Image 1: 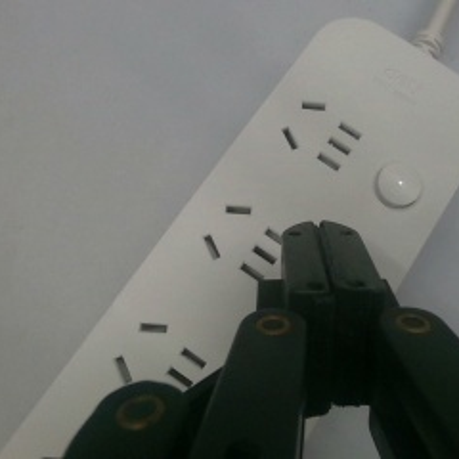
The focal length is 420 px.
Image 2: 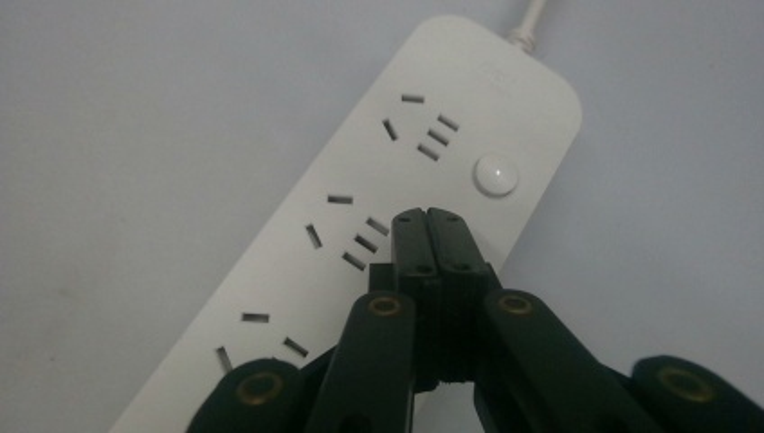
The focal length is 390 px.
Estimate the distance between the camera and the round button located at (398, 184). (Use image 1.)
12.9 centimetres.
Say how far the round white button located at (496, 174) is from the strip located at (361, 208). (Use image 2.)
4.4 centimetres.
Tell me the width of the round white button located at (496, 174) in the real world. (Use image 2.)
1.4 centimetres.
